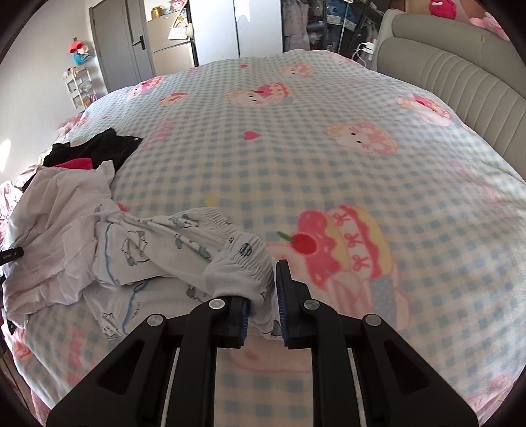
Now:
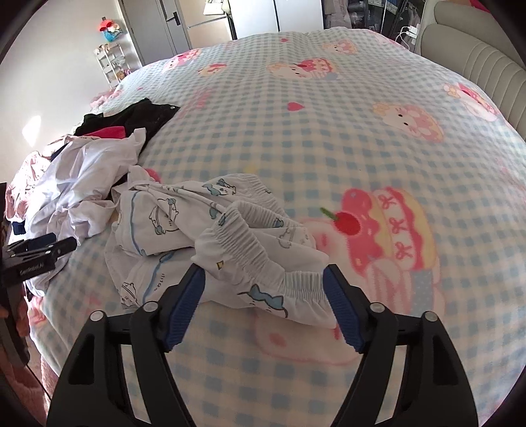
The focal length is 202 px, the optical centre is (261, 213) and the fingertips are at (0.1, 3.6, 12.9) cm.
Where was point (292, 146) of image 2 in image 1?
[249, 175]
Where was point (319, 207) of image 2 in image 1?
[276, 232]
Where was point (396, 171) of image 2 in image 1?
[350, 189]
